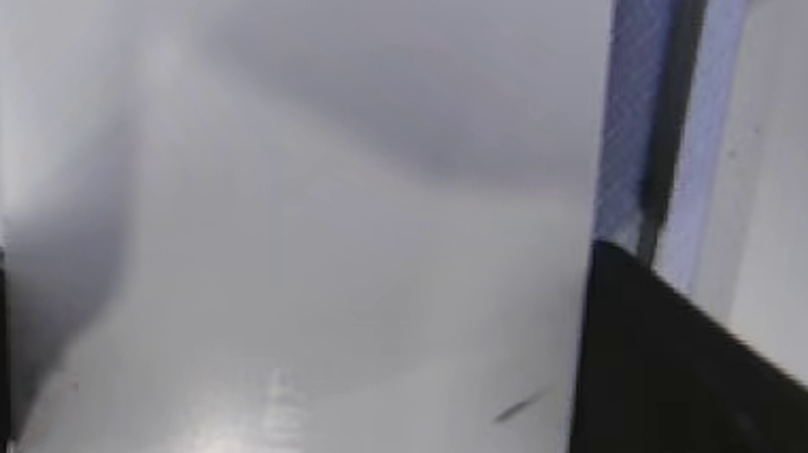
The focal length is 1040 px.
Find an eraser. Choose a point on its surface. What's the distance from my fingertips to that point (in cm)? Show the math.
Where the fingertips would meet: at (277, 308), depth ~ 12.1 cm
Eraser: at (305, 154), depth ~ 10.5 cm
Ahead = object depth - fingertip depth = 10.5 - 12.1 = -1.6 cm
Right of the fingertips ~ 0.3 cm
Down from the fingertips ~ -1.9 cm
Straight-line distance = sqrt(ahead**2 + right**2 + down**2) = sqrt((-1.6)**2 + 0.3**2 + (-1.9)**2) = 2.5 cm
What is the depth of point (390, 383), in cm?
10.9
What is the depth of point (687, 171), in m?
0.132
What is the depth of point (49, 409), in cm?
11.2
